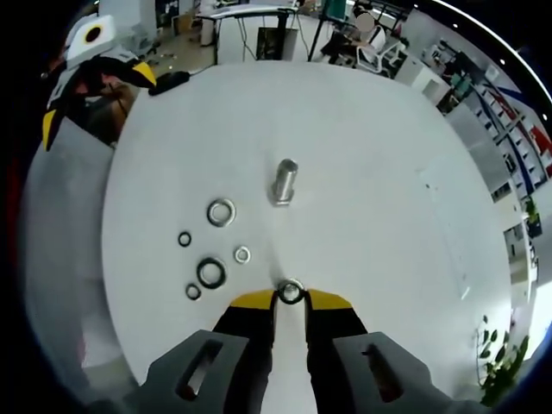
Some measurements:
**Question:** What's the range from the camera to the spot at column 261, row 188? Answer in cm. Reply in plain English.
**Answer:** The camera's distance to the spot at column 261, row 188 comes out to 23.0 cm.

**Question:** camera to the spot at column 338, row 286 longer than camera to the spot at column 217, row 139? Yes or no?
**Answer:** No.

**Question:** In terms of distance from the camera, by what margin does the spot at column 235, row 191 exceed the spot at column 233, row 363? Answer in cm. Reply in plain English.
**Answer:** The distance from the camera to the spot at column 235, row 191 exceeds that to the spot at column 233, row 363 by 17.9 cm.

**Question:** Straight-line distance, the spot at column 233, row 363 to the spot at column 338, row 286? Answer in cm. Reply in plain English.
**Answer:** A straight line from the spot at column 233, row 363 to the spot at column 338, row 286 would be 17.5 cm long.

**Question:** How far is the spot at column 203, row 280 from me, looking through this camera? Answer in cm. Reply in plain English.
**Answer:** In camera coordinates, the spot at column 203, row 280 has a depth of 17.7 cm.

